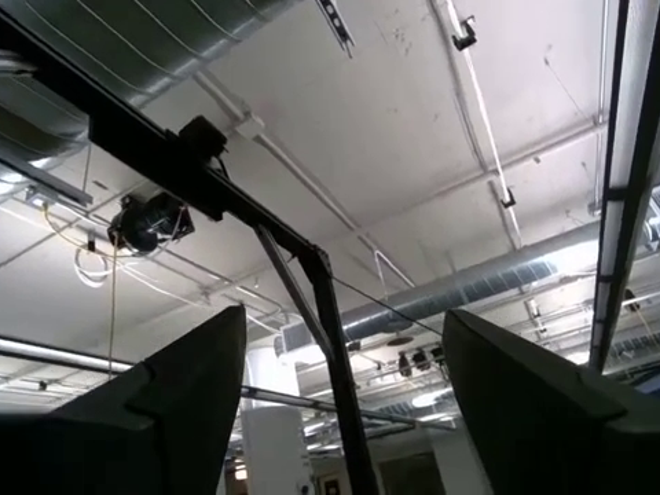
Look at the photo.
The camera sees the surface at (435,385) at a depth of 600.4 cm.
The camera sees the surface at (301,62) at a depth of 214.6 cm.
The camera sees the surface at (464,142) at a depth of 283.0 cm.
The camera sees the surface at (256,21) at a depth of 139.0 cm.
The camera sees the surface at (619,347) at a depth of 599.9 cm.
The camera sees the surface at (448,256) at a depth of 400.0 cm.
